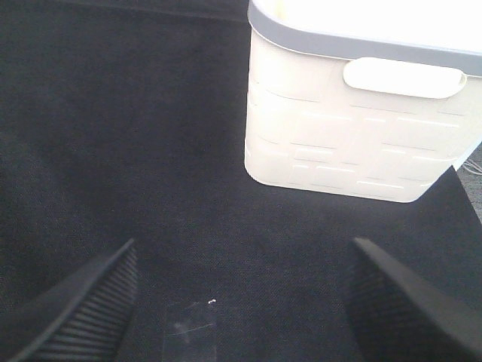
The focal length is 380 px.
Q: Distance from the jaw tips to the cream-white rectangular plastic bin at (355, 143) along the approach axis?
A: 242 millimetres
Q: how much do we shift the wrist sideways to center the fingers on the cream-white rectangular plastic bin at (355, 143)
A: right 114 millimetres
